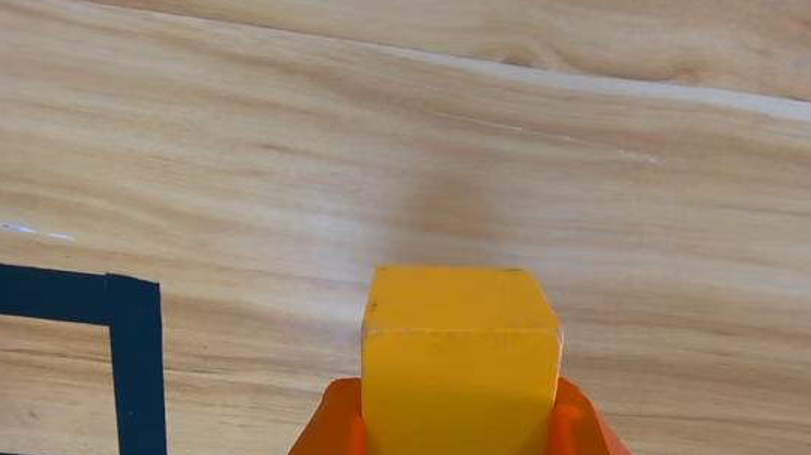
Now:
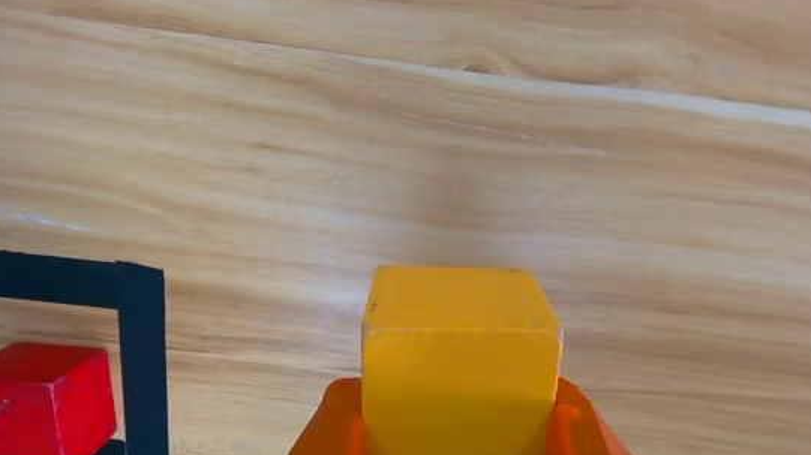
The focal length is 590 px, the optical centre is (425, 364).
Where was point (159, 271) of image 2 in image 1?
[154, 285]
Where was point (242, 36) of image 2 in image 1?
[246, 20]
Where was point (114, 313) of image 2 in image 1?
[105, 330]
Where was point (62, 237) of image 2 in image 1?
[44, 246]
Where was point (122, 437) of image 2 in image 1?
out of view
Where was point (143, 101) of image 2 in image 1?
[132, 94]
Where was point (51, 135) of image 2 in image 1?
[28, 132]
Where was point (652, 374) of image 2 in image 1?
[695, 399]
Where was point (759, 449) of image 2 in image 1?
out of view
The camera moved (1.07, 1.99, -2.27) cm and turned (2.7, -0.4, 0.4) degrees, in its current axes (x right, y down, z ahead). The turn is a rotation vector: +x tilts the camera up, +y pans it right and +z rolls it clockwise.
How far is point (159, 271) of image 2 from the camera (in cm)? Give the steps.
In image 1: (154, 285)
Lens distortion: small
With the camera's turn undone = (154, 285) rotated by (-2.7, 0.4, -0.4) degrees = (160, 315)
Disparity in y = 315 − 271 = 44 px
Pixels from centre = 315 − 364 = -49 px
Depth = (focal length × move down − pixels from centre × move ahead) / disparity = (590 × 1.99 − (-49) × (-2.27)) / 44 = (1174.1 − 111.23) / 44 = 1062.87 / 44 = 24.2 cm
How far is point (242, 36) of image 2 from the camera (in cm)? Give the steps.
In image 1: (246, 20)
Lens distortion: small
With the camera's turn undone = (246, 20) rotated by (-2.7, 0.4, -0.4) degrees = (253, 58)
Disparity in y = 58 − 36 = 22 px
Pixels from centre = 58 − 364 = -306 px
Depth = (focal length × move down − pixels from centre × move ahead) / disparity = (590 × 1.99 − (-306) × (-2.27)) / 22 = (1174.1 − 694.62) / 22 = 479.48 / 22 = 21.8 cm
